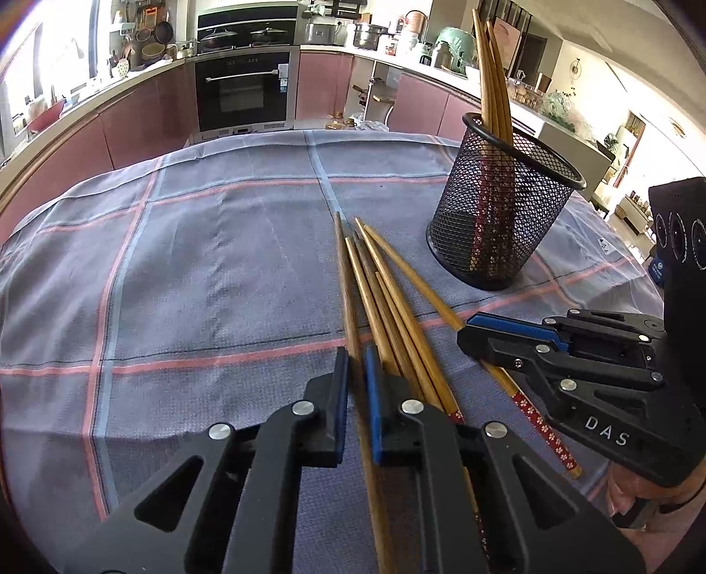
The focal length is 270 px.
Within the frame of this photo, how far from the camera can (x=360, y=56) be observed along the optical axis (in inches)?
53.05

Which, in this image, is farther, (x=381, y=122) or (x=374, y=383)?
(x=381, y=122)

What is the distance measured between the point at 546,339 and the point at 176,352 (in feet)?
0.604

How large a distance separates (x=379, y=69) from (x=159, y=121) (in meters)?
1.323

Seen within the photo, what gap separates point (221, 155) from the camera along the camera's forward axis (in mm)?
224

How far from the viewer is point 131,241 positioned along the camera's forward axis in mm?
150

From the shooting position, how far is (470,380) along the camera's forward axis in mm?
130

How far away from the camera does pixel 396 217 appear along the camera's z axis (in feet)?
0.680

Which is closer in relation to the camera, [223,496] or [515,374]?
[223,496]

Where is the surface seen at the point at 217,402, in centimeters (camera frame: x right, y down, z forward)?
(-6.3, 5.3, 10.4)

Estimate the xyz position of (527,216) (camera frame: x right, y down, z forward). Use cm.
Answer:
(9.9, -4.0, 13.1)

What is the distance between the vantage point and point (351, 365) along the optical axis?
12.2 cm

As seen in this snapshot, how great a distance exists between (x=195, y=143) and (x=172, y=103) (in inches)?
21.56

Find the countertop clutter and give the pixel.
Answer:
(397,37)

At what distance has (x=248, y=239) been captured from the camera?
0.553ft

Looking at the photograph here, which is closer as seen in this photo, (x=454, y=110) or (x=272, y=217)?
(x=272, y=217)

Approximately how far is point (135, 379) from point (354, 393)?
0.113 meters

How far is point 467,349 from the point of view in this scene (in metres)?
0.135
